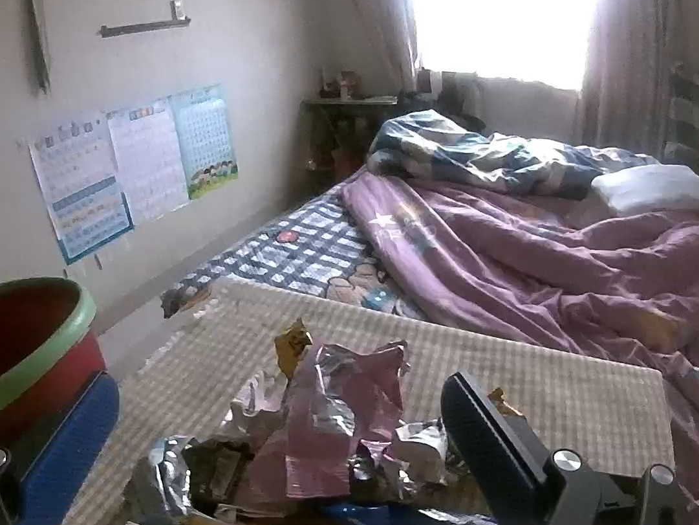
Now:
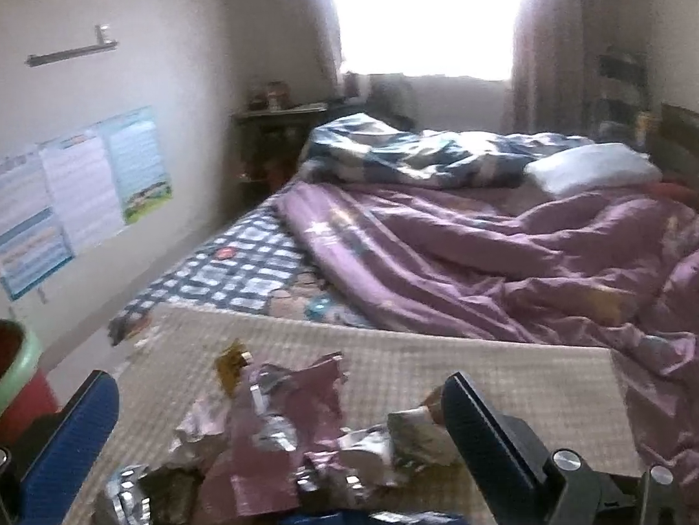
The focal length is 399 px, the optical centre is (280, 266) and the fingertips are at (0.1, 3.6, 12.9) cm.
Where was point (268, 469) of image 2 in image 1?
[323, 452]
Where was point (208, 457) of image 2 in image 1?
[261, 434]
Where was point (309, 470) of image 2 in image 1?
[361, 459]
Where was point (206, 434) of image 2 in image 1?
[262, 409]
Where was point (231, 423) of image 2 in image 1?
[288, 401]
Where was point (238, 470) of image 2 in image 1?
[292, 450]
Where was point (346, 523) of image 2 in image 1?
[392, 517]
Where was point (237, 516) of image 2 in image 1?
[285, 498]
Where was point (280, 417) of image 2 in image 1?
[339, 400]
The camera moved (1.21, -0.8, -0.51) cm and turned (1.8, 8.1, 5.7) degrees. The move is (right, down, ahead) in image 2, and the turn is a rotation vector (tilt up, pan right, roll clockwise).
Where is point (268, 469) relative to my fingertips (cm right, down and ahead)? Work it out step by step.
Match in image 1: (323, 452)
Lens distortion: too large to triangulate
Depth ≈ 20.0 cm
Right of the camera ≈ -0.7 cm
Down from the camera ≈ 11.2 cm
Offset = (right, down, depth) - fingertips = (-0.7, 11.2, 20.0) - (0.1, 3.6, 12.9) = (-0.8, 7.6, 7.1) cm
Between the fingers? no
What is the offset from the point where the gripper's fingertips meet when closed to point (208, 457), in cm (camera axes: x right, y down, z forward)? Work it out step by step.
Match in image 1: (261, 434)
Lens distortion: too large to triangulate
Depth ≈ 23.3 cm
Right of the camera ≈ -4.6 cm
Down from the camera ≈ 12.3 cm
Offset = (right, down, depth) - fingertips = (-4.6, 12.3, 23.3) - (0.1, 3.6, 12.9) = (-4.7, 8.7, 10.4) cm
Between the fingers? no
